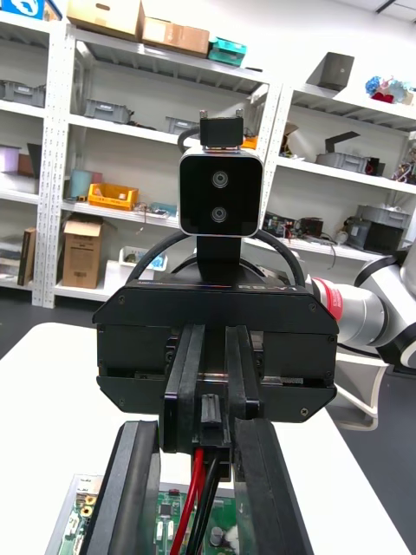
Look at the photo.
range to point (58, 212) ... 2.22 meters
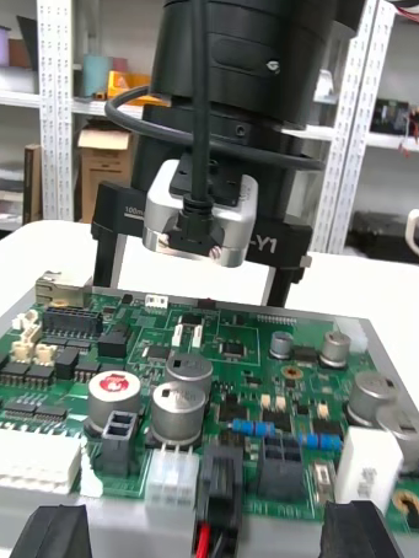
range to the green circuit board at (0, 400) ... 0.18 meters
